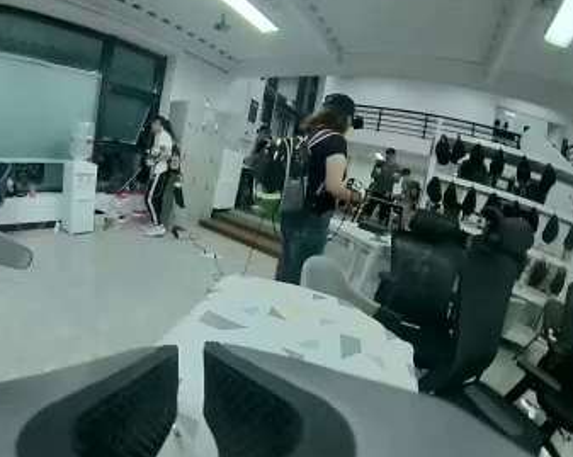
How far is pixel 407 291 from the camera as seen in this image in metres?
1.705

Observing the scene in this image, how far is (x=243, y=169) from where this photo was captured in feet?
16.206

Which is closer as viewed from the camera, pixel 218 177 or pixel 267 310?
pixel 267 310

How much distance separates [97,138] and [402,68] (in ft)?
13.922

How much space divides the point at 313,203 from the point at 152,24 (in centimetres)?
323.7

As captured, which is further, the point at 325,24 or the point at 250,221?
the point at 250,221

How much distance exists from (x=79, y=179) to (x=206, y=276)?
1.750 m

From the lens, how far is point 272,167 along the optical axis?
4.470 feet

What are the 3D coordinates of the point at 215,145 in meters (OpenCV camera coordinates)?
(-1.036, -1.285, 3.717)

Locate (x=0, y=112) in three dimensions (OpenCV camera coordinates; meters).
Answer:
(-2.917, -1.297, 1.453)

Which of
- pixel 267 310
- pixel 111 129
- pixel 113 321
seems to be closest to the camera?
pixel 267 310

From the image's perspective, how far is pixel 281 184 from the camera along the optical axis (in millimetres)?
1363

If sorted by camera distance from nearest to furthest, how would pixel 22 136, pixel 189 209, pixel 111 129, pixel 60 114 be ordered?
pixel 22 136
pixel 60 114
pixel 111 129
pixel 189 209

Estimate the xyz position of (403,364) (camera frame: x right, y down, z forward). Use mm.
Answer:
(325, 347, 661)

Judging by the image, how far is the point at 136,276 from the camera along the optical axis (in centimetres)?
197.1

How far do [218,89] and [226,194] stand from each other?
1.856m

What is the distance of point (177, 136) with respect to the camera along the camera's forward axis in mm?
3182

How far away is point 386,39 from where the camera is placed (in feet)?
9.015

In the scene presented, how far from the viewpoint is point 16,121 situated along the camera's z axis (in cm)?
164.3

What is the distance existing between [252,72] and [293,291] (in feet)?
13.825

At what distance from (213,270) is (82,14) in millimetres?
3350

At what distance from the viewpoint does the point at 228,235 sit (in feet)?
12.208
